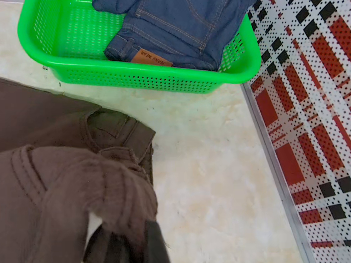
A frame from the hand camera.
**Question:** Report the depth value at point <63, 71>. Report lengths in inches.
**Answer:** 13.5 in, roughly.

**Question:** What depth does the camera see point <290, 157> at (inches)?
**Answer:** The depth is 20.0 in.

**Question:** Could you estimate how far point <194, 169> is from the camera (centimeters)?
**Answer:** It's 41.0 cm away.

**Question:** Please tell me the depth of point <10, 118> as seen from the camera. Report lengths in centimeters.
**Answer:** Maybe 32.5 cm.

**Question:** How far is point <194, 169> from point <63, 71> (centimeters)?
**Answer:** Looks like 25.6 cm.

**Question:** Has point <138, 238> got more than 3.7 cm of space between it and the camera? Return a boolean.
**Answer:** true

